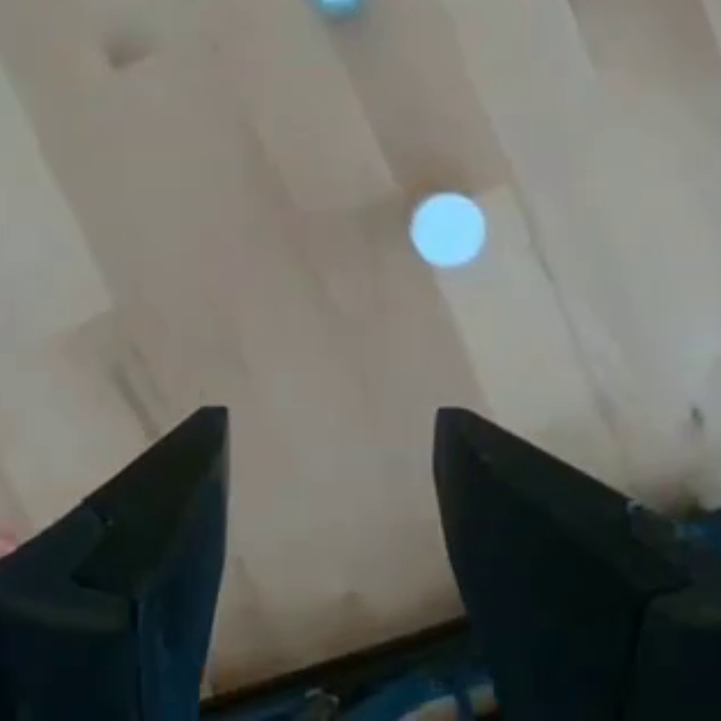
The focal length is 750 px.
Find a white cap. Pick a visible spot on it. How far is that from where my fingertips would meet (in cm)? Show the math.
Where the fingertips would meet: pixel (340, 434), depth: about 10.9 cm
White cap: pixel (448, 223), depth: about 26.9 cm
Ahead = object depth - fingertip depth = 26.9 - 10.9 = 16.0 cm
Right of the fingertips: about 5.5 cm
Down from the fingertips: about -4.8 cm
Distance = sqrt(ahead^2 + right^2 + down^2) = sqrt(16.0^2 + 5.5^2 + (-4.8)^2) = 17.6 cm
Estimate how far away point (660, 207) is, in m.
0.317
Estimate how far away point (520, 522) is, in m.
0.084
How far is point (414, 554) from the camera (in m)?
0.364
